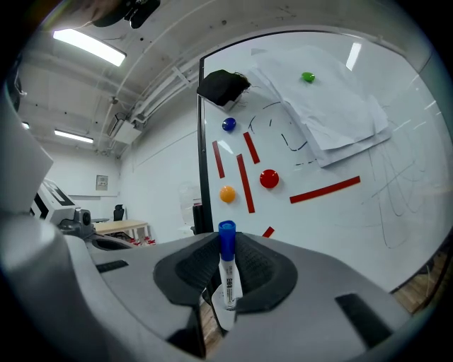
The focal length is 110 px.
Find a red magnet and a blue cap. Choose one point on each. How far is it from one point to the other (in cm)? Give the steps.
Red magnet: at (270, 179), depth ≈ 15.9 cm
Blue cap: at (227, 228), depth ≈ 10.1 cm
Difference in the image plane ≈ 8.2 cm
Depth difference = 15.9 − 10.1 = 5.8 cm
Total distance = √(difference in the image plane² + depth difference²) = √(8.2² + 5.8²) = 10.0 cm
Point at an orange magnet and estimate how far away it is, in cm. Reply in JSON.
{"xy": [227, 194], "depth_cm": 18.4}
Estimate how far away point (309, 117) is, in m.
0.14
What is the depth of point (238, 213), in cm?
18.3
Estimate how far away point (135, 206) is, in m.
2.20
